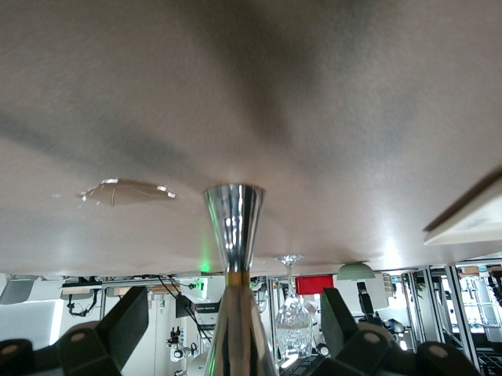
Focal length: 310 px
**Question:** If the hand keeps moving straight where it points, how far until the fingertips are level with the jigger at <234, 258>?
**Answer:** 1.6cm.

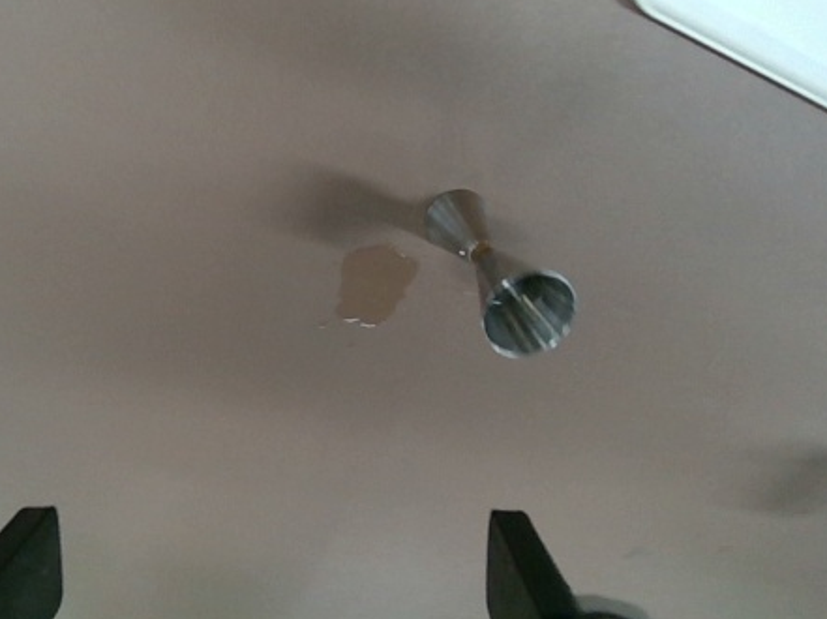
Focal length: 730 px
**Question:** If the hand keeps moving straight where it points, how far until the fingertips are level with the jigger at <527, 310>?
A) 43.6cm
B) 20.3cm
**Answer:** B) 20.3cm

